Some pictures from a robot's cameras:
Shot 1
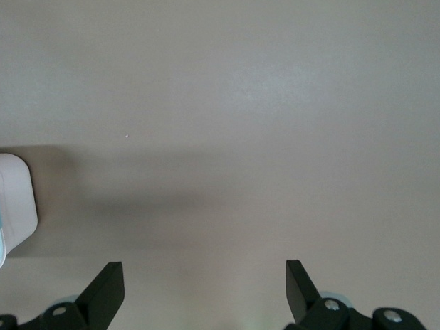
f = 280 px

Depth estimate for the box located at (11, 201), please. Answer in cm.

52.5 cm

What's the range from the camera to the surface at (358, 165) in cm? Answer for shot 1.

58.3 cm

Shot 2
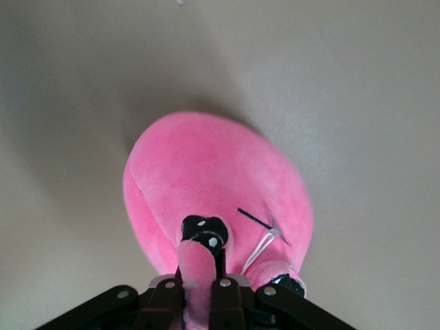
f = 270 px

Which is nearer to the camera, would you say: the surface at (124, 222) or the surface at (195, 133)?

The surface at (195, 133)

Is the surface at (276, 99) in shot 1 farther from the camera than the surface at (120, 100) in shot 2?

Yes

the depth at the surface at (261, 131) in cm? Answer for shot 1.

57.6 cm

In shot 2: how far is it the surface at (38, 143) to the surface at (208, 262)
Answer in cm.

29.9 cm

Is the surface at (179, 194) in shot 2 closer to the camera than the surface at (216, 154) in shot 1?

Yes

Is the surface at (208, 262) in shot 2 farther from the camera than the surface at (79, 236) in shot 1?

No

